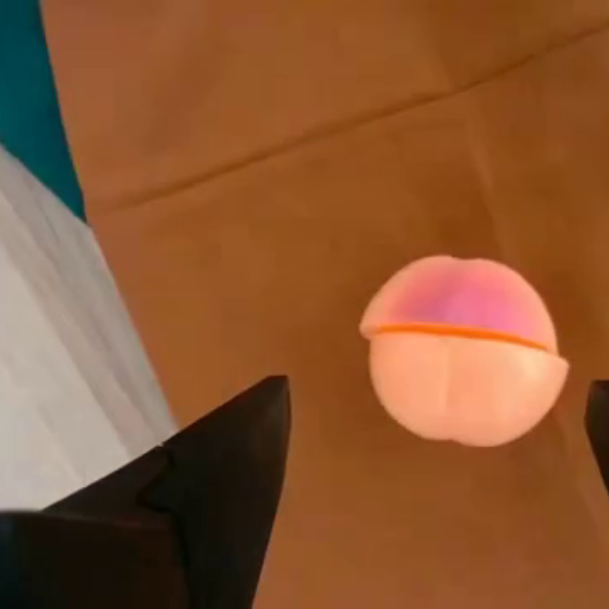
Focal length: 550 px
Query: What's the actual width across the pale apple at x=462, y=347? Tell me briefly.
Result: About 5.1 cm across.
